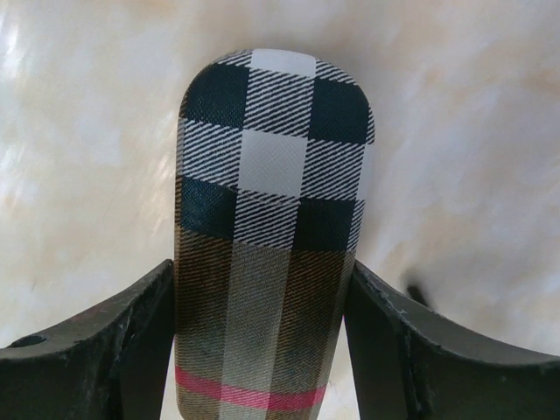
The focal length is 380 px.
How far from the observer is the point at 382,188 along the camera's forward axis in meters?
0.150

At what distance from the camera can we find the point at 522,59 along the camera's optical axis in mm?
133

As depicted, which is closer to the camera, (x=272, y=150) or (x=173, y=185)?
(x=272, y=150)

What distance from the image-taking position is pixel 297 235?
0.113m

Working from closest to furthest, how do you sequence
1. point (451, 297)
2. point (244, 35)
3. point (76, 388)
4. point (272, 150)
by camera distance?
1. point (76, 388)
2. point (272, 150)
3. point (244, 35)
4. point (451, 297)

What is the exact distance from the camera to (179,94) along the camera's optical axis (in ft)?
0.437

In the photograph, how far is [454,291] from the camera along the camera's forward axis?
17.0 cm

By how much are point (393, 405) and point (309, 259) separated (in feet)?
0.149

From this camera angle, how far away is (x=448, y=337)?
2.93 inches

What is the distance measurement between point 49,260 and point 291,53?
13.0 cm

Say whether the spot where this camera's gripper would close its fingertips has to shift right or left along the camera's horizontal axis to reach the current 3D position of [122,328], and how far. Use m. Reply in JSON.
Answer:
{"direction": "left", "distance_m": 0.028}

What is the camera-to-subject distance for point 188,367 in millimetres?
131

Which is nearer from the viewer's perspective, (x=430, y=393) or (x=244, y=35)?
(x=430, y=393)

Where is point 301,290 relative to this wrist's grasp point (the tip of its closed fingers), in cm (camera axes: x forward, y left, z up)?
(-3.0, -1.3, -0.4)

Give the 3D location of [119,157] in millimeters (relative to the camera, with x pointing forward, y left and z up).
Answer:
(141, 61, 20)

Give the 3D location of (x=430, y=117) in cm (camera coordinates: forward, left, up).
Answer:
(13.9, -5.5, 3.4)

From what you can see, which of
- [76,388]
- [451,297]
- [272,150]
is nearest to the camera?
[76,388]

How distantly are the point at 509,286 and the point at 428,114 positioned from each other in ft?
0.296

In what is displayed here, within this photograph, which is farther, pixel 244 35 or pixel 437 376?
pixel 244 35

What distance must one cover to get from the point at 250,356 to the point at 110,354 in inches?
2.34

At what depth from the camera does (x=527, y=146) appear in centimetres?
14.5

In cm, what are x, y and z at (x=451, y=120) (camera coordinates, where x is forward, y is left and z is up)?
(14.0, -6.3, 3.3)

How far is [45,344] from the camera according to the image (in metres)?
0.065

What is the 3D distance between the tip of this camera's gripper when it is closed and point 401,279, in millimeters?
63

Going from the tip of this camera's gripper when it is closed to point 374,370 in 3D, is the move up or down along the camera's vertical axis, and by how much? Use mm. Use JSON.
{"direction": "down", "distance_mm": 21}

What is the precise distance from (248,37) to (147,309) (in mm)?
92

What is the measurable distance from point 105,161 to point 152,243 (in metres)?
0.038
